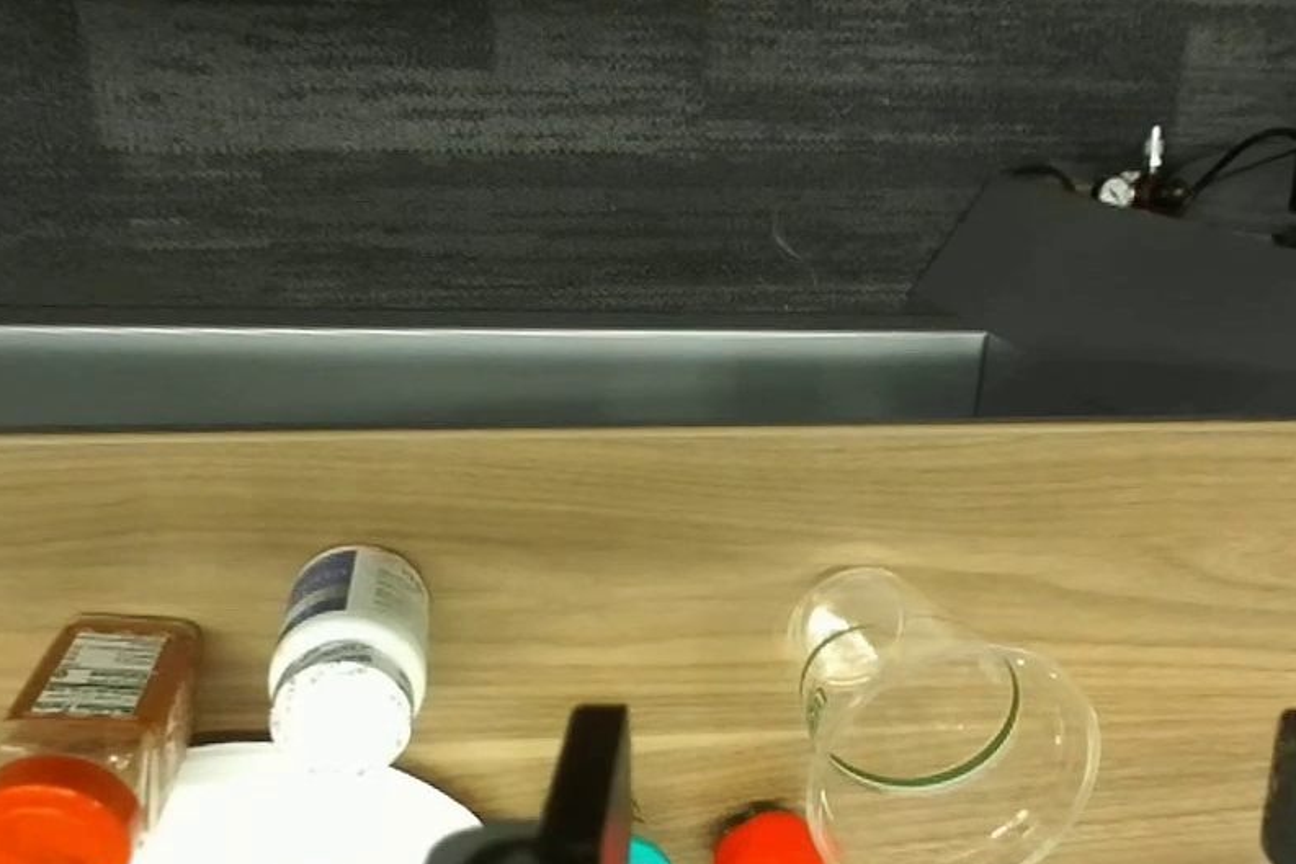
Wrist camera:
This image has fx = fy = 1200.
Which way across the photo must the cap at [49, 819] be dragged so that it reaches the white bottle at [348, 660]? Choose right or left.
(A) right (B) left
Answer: A
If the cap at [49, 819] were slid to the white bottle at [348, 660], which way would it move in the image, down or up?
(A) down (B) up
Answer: B
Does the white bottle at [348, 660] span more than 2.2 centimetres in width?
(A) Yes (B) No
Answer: A
